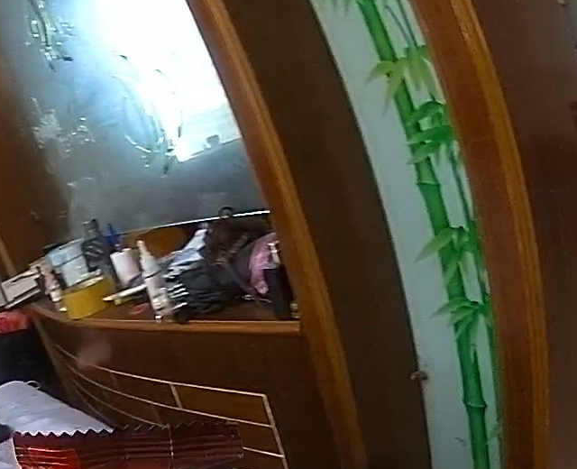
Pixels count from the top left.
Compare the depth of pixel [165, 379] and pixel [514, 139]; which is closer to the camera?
Pixel [514, 139]

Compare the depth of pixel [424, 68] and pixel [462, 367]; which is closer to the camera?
Pixel [424, 68]

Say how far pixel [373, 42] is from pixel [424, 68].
6.6cm

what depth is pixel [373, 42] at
60.5cm

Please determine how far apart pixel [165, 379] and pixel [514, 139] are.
70.3cm

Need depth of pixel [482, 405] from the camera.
67.2cm

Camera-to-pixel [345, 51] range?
63.8cm

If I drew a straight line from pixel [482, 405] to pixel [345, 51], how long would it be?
46.0cm

